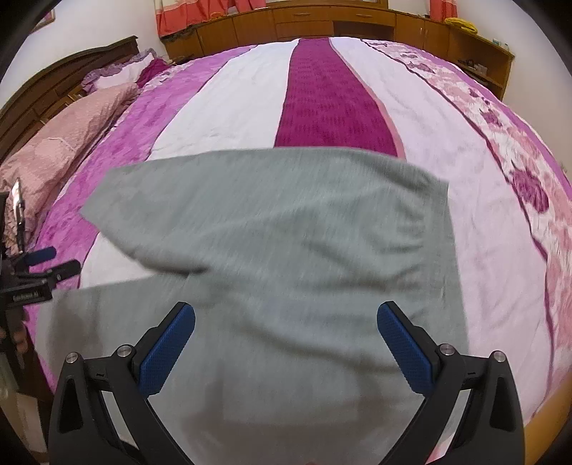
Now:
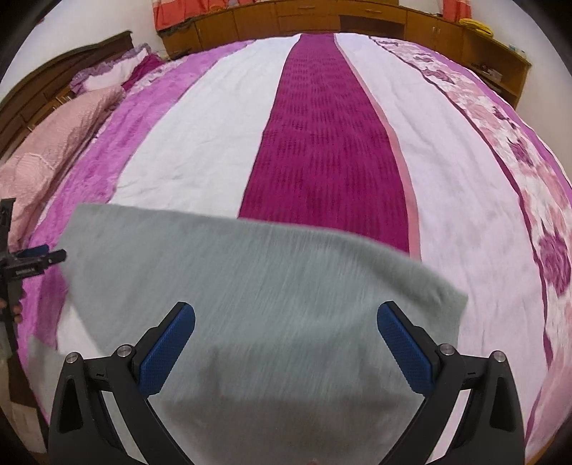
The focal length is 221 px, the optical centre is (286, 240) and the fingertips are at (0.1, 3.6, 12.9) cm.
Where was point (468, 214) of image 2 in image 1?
[442, 145]
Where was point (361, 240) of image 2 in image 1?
[365, 151]
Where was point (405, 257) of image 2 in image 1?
[397, 159]
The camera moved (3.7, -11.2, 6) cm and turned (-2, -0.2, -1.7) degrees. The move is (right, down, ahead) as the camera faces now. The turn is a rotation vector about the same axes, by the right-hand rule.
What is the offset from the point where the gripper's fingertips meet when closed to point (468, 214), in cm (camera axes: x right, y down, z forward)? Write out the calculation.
Match in image 1: (442, 145)
Lens distortion: too large to triangulate
Depth ≈ 18.2 cm
Right of the camera ≈ 20.4 cm
Down from the camera ≈ -2.9 cm
From the fingertips = (right, down, depth) − fingertips = (20.4, -2.9, 18.2) − (0.1, 3.6, 12.9) = (20.3, -6.5, 5.3) cm
If I closed now, would that point be between the fingertips? no
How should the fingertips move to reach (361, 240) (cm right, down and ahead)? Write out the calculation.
Match in image 1: (365, 151)
Lens distortion: too large to triangulate
Depth ≈ 17.8 cm
Right of the camera ≈ 6.4 cm
Down from the camera ≈ 0.0 cm
From the fingertips = (right, down, depth) − fingertips = (6.4, 0.0, 17.8) − (0.1, 3.6, 12.9) = (6.3, -3.6, 4.9) cm
If I closed now, would that point be between the fingertips? no
